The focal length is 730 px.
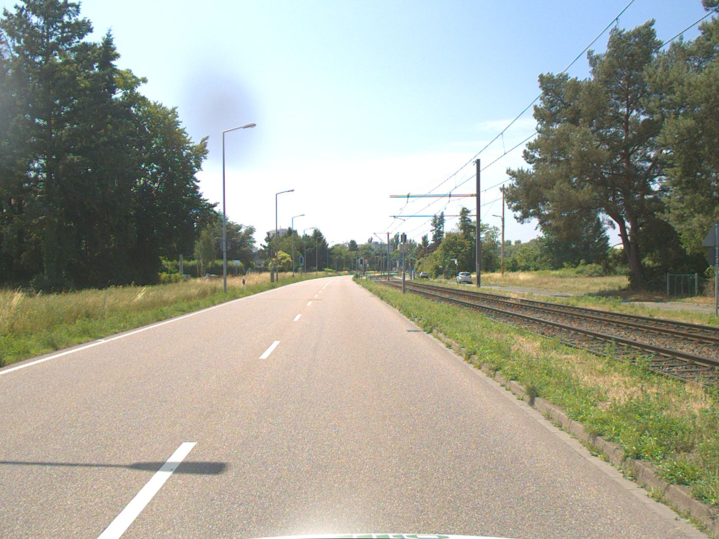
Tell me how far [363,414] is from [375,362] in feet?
13.6

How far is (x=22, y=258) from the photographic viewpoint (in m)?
58.6

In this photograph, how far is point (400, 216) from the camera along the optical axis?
60098 millimetres

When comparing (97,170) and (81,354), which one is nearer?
(81,354)

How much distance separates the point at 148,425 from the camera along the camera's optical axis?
6.87m

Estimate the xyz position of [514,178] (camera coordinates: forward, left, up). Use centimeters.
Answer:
(4658, -995, 555)

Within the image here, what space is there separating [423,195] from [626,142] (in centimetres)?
1972

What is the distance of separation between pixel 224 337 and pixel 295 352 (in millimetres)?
3060

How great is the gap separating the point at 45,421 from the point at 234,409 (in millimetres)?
1851

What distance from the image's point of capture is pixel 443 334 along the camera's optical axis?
1572cm

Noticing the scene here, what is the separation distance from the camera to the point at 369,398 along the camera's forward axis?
8.42 metres

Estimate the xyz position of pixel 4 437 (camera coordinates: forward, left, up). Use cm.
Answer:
(635, 312, -141)

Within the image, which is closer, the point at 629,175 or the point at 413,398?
the point at 413,398

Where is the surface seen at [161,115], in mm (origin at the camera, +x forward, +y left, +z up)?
(63194, 17321, 12857)

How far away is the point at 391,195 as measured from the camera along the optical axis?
6019 cm

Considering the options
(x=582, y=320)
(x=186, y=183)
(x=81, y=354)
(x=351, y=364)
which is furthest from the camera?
(x=186, y=183)

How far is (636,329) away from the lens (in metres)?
19.9

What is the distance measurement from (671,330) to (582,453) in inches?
563

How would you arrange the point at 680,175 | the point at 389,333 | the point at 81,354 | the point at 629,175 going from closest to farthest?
the point at 81,354 → the point at 389,333 → the point at 680,175 → the point at 629,175

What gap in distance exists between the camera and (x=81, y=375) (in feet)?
32.5

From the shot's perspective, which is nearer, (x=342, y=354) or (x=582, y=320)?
(x=342, y=354)

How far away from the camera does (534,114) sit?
162 feet

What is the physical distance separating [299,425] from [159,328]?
11403 millimetres
